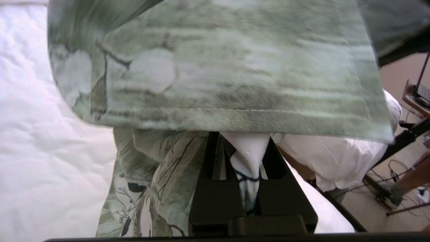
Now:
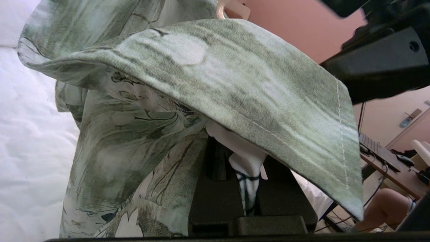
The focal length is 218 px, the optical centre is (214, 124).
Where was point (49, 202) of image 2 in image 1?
[106, 161]
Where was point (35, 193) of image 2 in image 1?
[92, 152]
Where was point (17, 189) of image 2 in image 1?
[76, 148]
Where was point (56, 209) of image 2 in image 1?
[113, 167]
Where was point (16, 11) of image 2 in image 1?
out of view
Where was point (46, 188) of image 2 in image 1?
[100, 147]
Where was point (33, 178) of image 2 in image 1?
[87, 137]
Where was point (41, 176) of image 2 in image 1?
[94, 135]
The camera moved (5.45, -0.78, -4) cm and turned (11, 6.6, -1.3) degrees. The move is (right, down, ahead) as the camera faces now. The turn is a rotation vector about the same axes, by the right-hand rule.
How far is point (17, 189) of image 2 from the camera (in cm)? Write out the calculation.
In image 1: (76, 148)
Lens distortion: small
Corrected for the turn = (76, 148) rotated by (-11, -6.6, 1.3) degrees = (30, 192)
Shift in x = 30 - 17 = 13 px
Pixels from centre = 30 - 214 = -184 px
Depth = (focal length * move right - pixels from centre * move ahead) / shift = (218 * 5.45 - (-184) * (-4)) / 13 = (1188.1 - 736) / 13 = 452.1 / 13 = 34.8 cm
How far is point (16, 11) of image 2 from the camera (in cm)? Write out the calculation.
In image 1: out of view, so can't triangulate
Depth ≈ 65.7 cm
